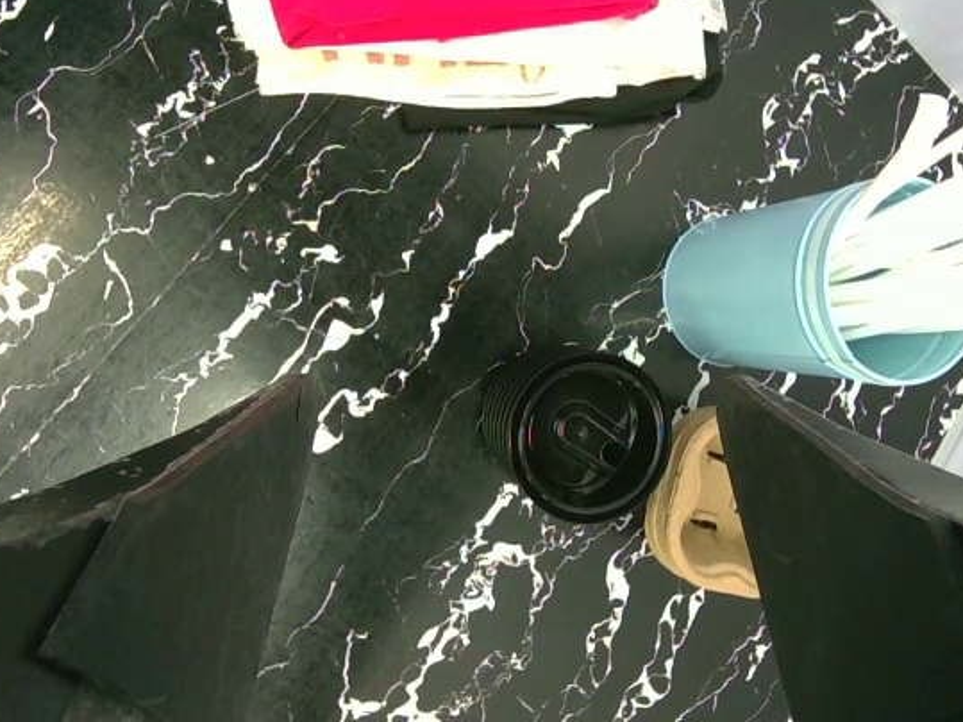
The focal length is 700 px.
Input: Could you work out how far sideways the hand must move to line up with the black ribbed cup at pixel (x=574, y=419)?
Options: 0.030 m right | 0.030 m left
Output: 0.030 m right
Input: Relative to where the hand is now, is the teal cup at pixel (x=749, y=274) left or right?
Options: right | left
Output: right
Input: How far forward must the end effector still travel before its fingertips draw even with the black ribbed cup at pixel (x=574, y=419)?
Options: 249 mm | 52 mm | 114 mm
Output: 114 mm
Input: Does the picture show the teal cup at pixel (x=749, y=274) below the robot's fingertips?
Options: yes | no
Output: no
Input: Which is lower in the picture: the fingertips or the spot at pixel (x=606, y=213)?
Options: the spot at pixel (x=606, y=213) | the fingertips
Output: the fingertips
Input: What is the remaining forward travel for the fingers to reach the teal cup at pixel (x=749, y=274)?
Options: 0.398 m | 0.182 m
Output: 0.182 m
